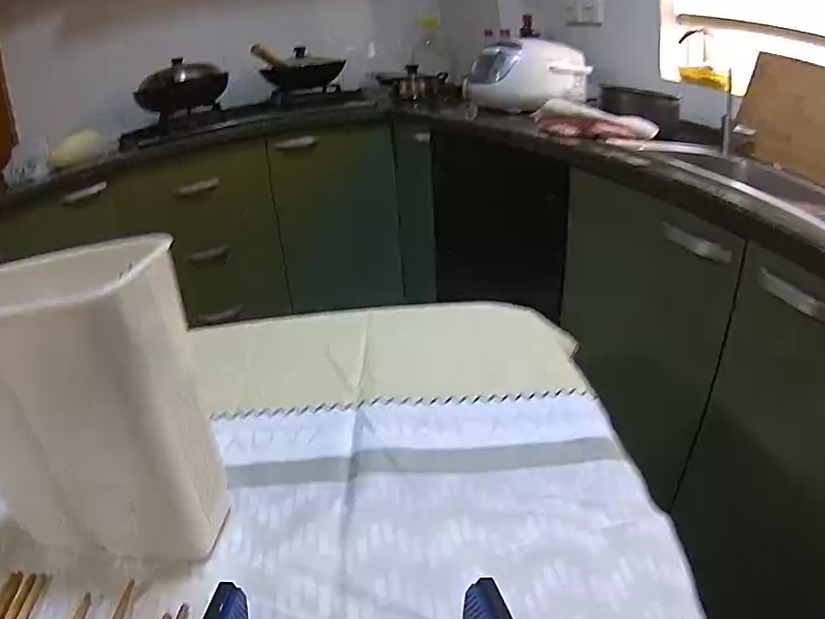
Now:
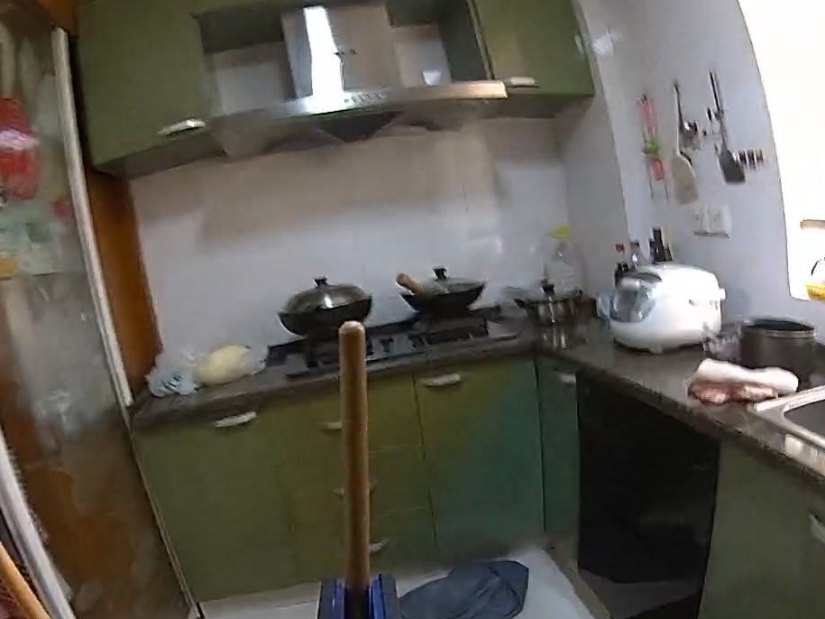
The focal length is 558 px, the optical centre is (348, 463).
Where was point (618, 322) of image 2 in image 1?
[475, 84]
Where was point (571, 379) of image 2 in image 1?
[425, 137]
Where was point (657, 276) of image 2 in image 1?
[520, 45]
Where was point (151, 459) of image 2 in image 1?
[5, 244]
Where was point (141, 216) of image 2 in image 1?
[1, 22]
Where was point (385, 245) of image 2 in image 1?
[246, 32]
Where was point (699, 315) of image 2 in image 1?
[561, 82]
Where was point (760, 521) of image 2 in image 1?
[613, 238]
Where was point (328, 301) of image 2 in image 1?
[182, 76]
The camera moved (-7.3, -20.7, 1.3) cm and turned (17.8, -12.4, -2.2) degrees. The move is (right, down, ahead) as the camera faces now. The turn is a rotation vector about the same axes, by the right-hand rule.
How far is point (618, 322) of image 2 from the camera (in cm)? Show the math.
Match in image 1: (475, 84)
Lens distortion: too large to triangulate
Estimated depth ≈ 132.3 cm
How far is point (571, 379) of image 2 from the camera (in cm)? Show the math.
Match in image 1: (425, 137)
Lens distortion: too large to triangulate
Estimated depth ≈ 143.5 cm
